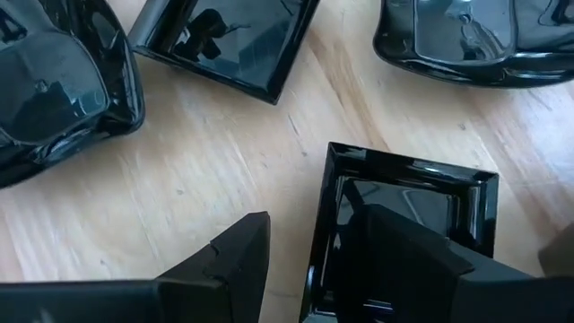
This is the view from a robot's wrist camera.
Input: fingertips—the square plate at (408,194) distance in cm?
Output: It measures 3.4 cm.
